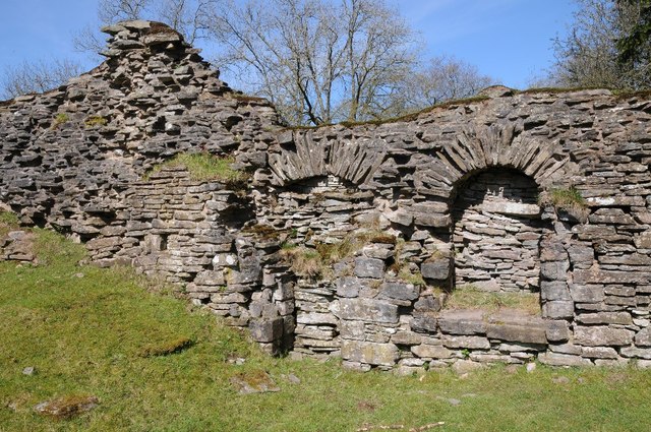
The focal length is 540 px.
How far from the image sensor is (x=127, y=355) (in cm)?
773

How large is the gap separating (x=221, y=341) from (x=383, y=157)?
4.13 meters

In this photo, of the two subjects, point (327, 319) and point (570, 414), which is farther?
point (327, 319)

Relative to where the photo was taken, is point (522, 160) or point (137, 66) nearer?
point (522, 160)

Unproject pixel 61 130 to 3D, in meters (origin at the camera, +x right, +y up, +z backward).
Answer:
(-5.96, 1.93, -12.15)

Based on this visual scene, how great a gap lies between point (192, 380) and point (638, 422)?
18.4 ft

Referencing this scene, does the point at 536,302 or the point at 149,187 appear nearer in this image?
the point at 536,302

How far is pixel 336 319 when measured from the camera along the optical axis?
921 centimetres

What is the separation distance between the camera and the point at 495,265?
8961mm

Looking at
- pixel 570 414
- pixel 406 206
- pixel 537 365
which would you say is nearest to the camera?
pixel 570 414

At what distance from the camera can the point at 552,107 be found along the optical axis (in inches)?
323

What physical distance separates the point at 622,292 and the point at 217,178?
268 inches

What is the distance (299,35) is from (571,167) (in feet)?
60.3

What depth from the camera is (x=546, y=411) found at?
6.52 metres

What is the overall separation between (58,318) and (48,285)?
170cm

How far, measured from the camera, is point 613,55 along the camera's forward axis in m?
18.2

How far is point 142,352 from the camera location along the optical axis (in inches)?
308

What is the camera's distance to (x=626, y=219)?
7512 mm

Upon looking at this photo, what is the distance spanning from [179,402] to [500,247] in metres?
5.52

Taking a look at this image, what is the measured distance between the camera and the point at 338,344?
9.18 m

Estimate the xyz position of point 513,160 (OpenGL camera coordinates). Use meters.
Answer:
(2.92, 0.87, -8.37)

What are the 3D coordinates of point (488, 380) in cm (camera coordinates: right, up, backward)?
(231, -233, -761)

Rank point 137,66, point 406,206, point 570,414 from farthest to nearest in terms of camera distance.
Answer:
1. point 137,66
2. point 406,206
3. point 570,414
